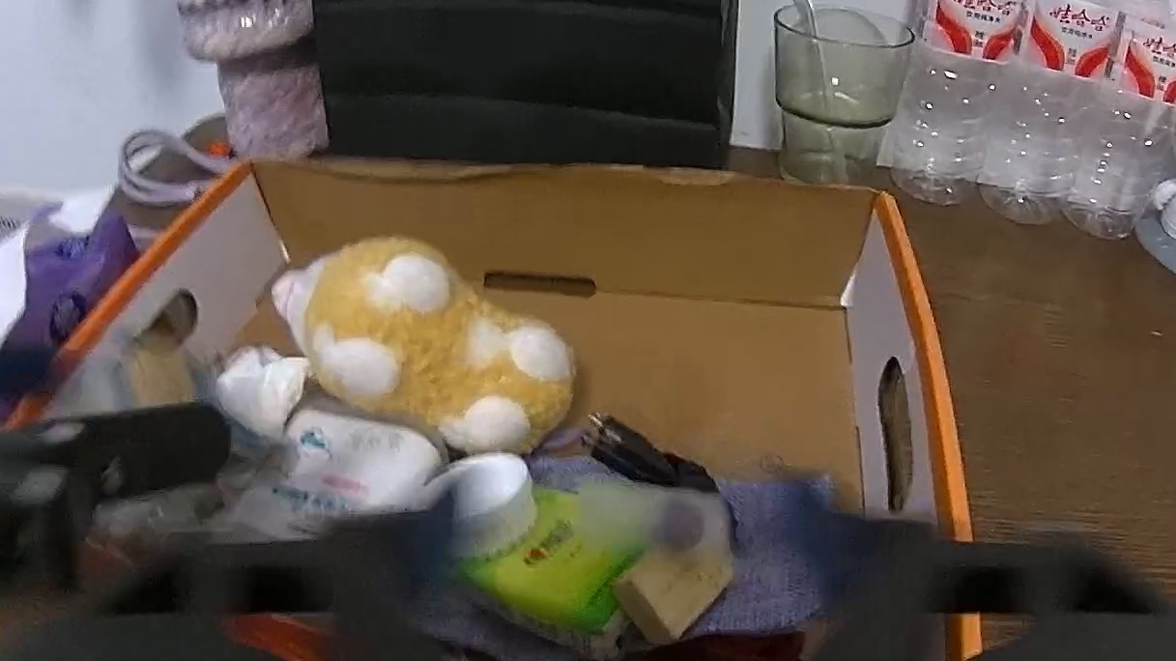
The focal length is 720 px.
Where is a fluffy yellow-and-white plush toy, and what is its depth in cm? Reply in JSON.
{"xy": [435, 347], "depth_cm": 23.2}
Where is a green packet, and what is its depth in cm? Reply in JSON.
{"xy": [559, 565], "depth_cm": 20.3}
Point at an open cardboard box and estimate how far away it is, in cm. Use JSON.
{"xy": [859, 242], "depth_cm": 32.4}
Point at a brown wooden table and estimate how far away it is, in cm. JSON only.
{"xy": [1159, 434], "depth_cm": 28.2}
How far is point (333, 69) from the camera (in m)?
0.410
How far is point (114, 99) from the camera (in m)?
0.640
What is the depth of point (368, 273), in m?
0.226
